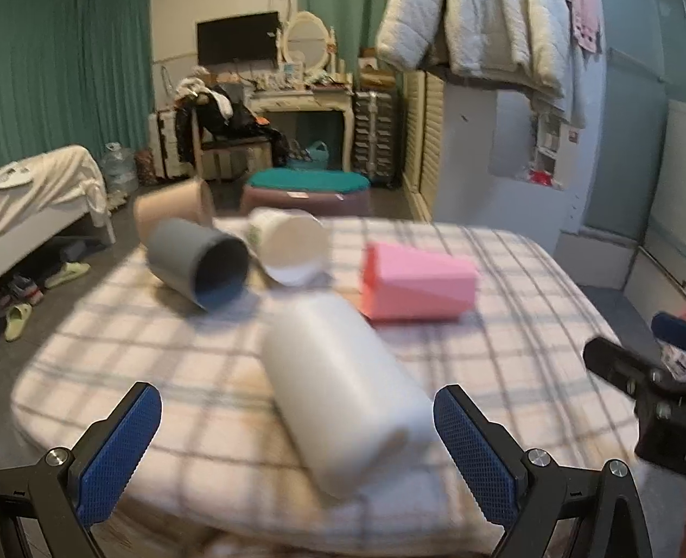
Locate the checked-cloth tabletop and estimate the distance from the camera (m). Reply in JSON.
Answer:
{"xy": [515, 300], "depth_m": 0.327}

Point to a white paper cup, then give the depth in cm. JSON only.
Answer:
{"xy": [290, 245], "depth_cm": 32.3}

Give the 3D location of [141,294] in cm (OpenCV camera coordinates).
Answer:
(-21.1, 1.6, 30.8)

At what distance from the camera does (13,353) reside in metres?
0.77

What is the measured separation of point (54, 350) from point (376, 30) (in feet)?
9.28

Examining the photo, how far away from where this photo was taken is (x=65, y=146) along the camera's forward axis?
230.1 cm

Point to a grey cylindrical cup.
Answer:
(201, 267)

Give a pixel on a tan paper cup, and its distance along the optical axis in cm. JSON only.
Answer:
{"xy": [173, 205], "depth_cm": 35.9}

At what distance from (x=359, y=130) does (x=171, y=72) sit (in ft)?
6.14

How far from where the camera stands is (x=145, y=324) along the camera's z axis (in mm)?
269

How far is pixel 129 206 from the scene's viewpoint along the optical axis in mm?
2089

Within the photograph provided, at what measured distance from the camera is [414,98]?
1879mm

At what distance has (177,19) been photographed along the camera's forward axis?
2058 millimetres

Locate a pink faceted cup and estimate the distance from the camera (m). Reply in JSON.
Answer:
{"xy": [418, 283], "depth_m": 0.262}

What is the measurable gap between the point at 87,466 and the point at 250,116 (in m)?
1.99

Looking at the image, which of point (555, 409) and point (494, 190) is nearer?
point (555, 409)

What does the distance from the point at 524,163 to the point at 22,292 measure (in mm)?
3903

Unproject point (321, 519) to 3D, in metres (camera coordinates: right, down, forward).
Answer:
(-0.007, 0.127, 0.144)

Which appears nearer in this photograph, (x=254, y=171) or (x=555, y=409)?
(x=555, y=409)

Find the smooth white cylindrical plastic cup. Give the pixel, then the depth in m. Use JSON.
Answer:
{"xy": [342, 397], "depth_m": 0.143}

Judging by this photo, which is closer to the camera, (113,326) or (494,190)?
(113,326)

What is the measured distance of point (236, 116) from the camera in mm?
1657

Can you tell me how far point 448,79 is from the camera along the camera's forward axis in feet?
3.05
